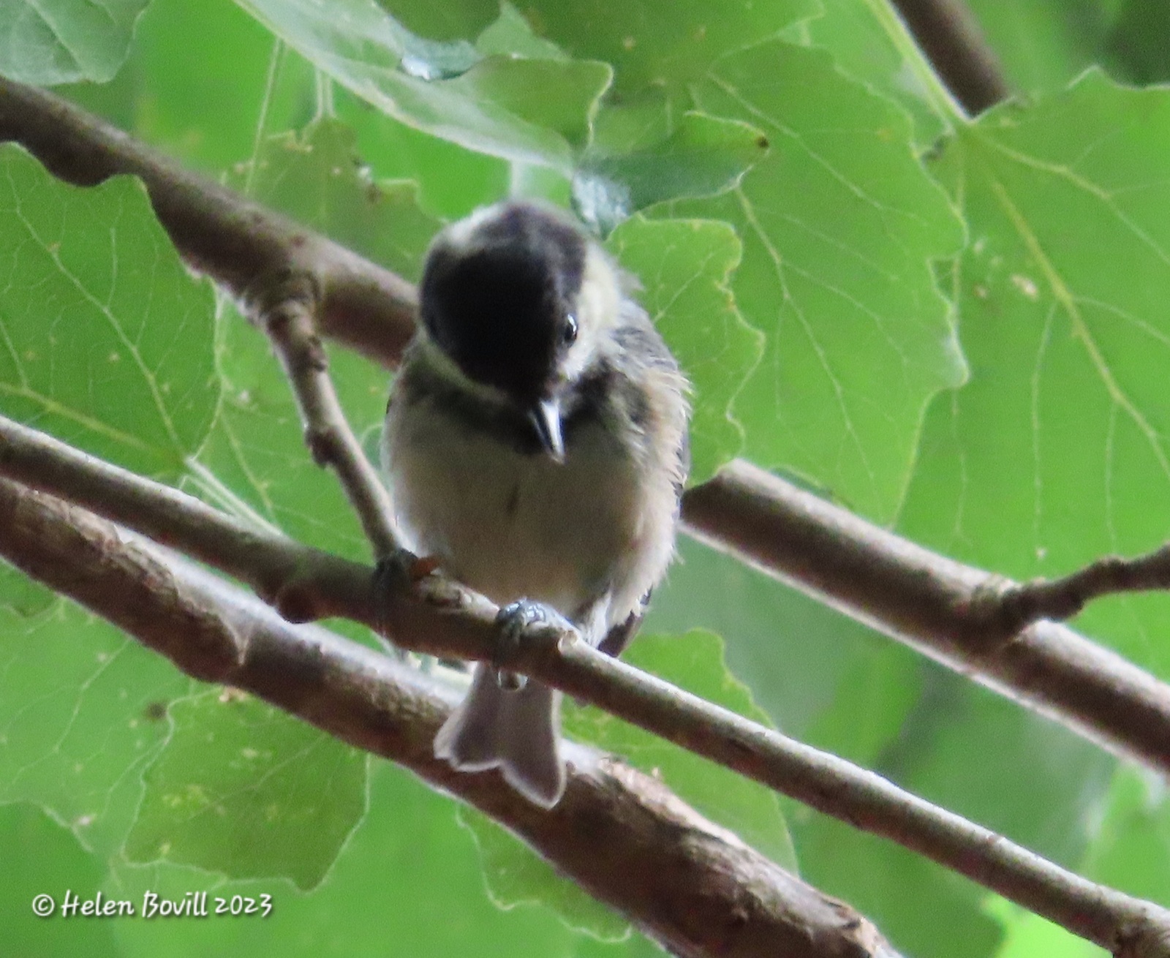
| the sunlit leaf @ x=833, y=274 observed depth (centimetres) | 34 |
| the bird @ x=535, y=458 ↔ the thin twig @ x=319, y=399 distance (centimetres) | 6 |
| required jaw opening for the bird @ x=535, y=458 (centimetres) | 5 |
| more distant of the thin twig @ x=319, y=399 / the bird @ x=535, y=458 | bird |
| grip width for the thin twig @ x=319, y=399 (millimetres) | 6 |
